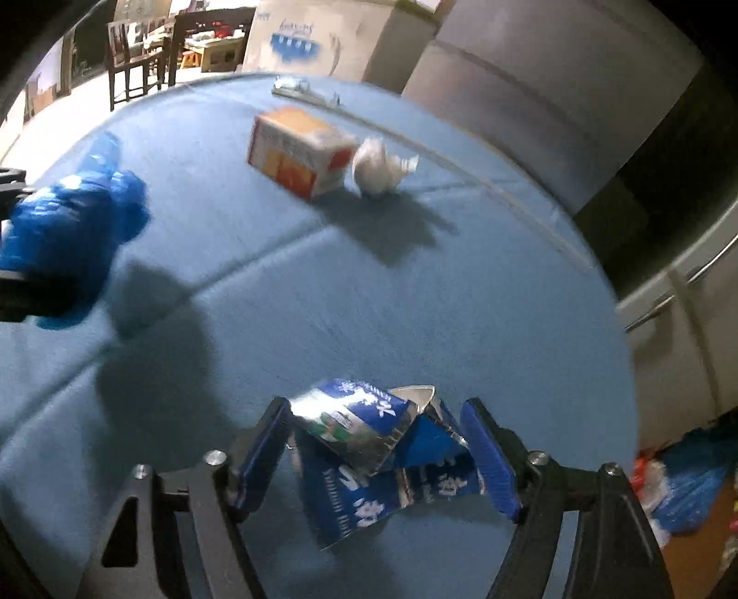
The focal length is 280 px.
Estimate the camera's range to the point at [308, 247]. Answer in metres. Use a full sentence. The point at [308, 247] lies at roughly 0.186 metres from the camera.
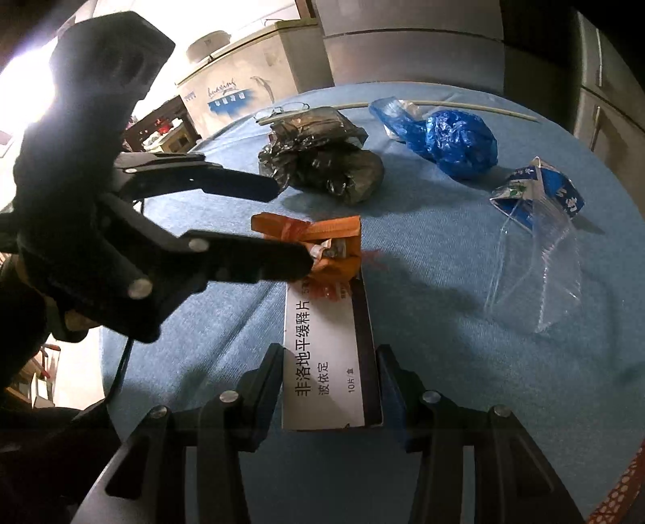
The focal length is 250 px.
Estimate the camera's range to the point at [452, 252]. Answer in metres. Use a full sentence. The point at [452, 252] lies at roughly 0.149 metres from the camera.
